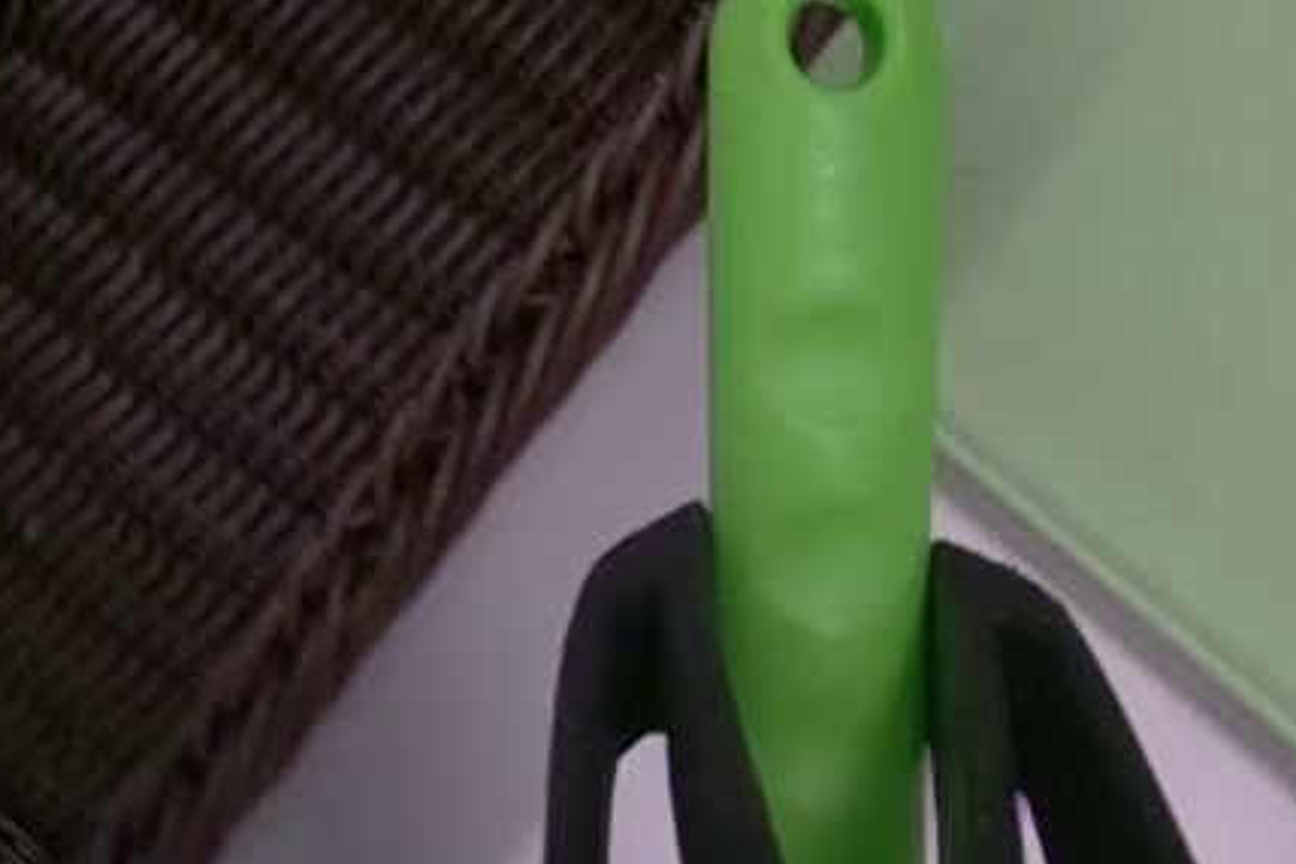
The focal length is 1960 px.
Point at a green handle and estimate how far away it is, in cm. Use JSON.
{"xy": [829, 149], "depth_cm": 12.3}
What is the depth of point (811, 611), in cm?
12.8
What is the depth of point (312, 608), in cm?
26.8
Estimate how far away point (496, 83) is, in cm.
34.9
